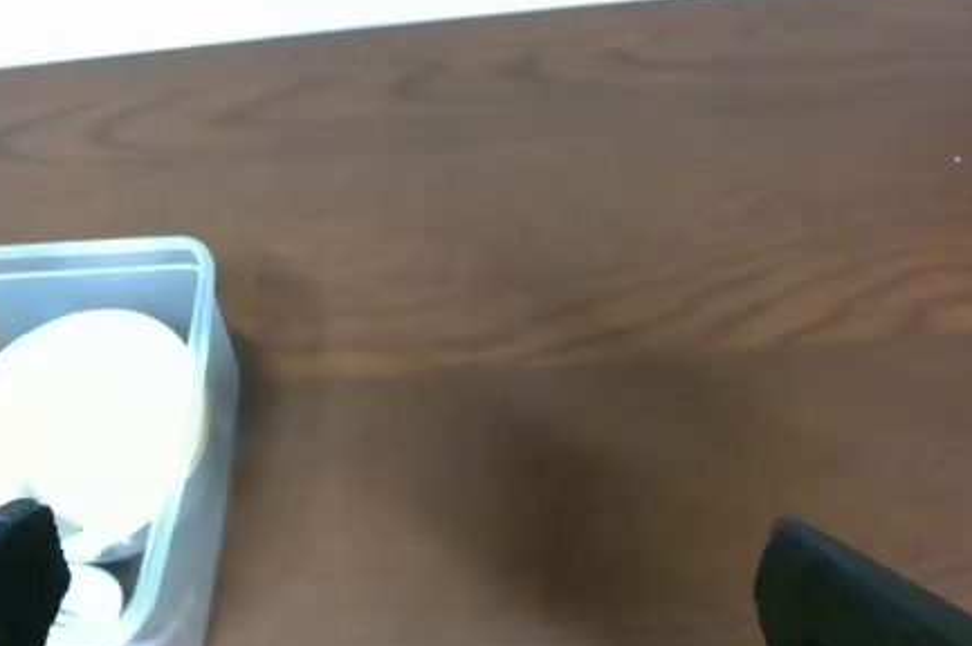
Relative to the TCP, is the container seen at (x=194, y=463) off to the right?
no
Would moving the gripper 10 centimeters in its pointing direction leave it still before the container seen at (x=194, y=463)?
yes
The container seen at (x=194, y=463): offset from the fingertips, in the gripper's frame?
8.9 centimeters to the left, then 12.0 centimeters down, then 18.3 centimeters forward
